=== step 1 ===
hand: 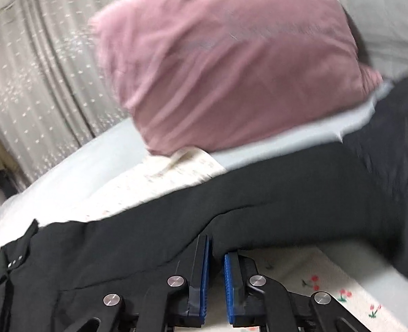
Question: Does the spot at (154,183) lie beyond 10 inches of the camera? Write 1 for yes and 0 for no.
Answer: 1

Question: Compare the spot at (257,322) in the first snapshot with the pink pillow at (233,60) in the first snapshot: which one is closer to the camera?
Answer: the spot at (257,322) in the first snapshot

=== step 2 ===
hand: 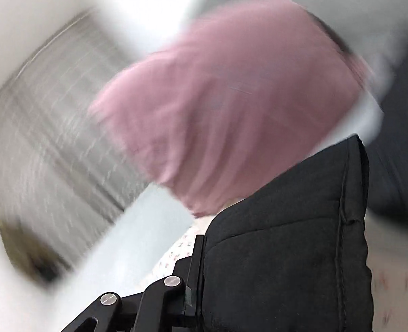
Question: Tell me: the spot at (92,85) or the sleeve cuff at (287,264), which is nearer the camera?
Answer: the sleeve cuff at (287,264)

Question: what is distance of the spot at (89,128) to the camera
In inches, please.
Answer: 82.1 inches

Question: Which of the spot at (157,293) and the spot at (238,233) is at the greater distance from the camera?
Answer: the spot at (238,233)

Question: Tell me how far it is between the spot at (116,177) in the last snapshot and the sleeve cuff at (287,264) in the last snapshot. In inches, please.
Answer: 93.0 inches

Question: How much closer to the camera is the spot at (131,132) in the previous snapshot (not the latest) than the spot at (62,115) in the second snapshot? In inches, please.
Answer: 44.0 inches

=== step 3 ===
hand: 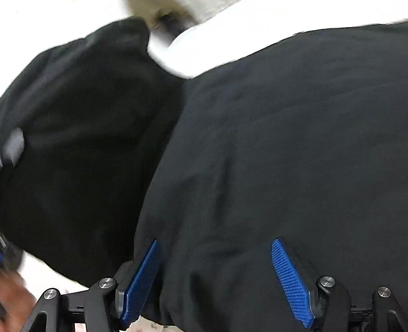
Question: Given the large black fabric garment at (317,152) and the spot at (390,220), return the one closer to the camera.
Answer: the spot at (390,220)

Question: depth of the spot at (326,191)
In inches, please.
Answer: 4.3 inches

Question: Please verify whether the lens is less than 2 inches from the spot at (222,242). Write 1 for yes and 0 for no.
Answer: 0

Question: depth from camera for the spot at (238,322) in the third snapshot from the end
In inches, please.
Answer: 2.4 inches

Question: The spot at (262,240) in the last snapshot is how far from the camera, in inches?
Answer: 4.8 inches

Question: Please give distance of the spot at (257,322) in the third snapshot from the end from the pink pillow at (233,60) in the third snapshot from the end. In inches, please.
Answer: 12.9 inches

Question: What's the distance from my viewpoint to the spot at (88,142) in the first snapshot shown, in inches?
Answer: 81.9 inches

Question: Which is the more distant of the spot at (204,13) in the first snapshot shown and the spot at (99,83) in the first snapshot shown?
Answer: the spot at (99,83) in the first snapshot shown

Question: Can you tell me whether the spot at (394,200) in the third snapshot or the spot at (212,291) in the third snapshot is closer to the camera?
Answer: the spot at (394,200) in the third snapshot

